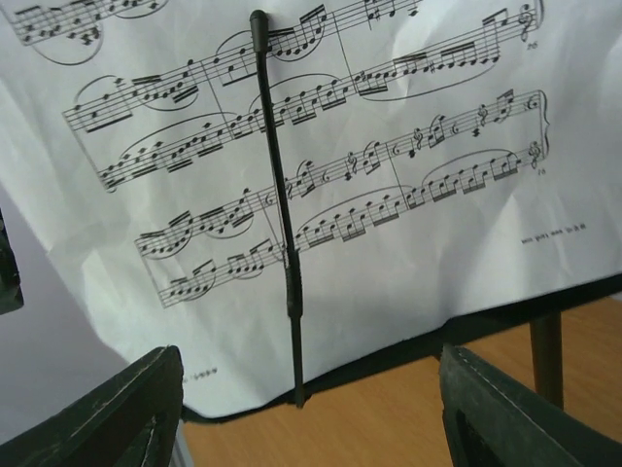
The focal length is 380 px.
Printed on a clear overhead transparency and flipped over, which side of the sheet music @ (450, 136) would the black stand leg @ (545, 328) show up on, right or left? left
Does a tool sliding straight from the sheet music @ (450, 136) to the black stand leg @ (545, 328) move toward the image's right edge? yes
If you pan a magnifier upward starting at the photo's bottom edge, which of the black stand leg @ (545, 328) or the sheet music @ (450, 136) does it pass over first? the black stand leg
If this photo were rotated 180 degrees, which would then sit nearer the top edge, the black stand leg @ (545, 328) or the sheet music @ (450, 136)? the black stand leg
